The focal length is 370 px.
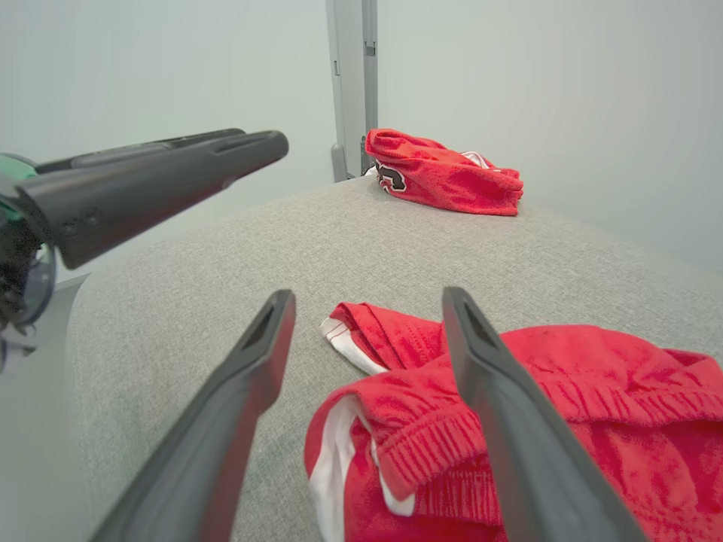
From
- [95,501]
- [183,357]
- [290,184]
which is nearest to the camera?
[95,501]

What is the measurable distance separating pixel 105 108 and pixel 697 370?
3.223 feet

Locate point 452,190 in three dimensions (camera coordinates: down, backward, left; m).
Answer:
(-0.087, -0.407, -0.099)

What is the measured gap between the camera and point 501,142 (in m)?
0.780

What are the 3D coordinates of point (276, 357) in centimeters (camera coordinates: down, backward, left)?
(2.1, -8.9, 2.0)

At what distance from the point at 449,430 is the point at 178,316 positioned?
0.836 ft

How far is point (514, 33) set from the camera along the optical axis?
26.70 inches

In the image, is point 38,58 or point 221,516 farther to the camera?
point 38,58

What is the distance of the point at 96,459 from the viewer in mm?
216

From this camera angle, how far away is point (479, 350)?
83mm

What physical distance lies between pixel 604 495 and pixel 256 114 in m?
1.037

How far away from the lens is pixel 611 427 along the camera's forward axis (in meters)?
0.132

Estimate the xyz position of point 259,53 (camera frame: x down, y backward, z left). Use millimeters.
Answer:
(-525, -883, 244)

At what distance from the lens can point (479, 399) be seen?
3.18 inches

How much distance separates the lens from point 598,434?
0.133 m

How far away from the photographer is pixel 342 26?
966 mm

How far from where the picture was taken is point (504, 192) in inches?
16.26

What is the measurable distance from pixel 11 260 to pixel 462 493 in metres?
0.153

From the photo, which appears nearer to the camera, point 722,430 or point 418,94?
point 722,430

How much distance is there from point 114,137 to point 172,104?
144 millimetres

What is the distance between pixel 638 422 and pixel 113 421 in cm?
28.1

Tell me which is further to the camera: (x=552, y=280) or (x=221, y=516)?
(x=552, y=280)

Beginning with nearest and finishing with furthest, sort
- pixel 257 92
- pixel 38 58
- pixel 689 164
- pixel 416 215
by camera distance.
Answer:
pixel 416 215, pixel 689 164, pixel 38 58, pixel 257 92
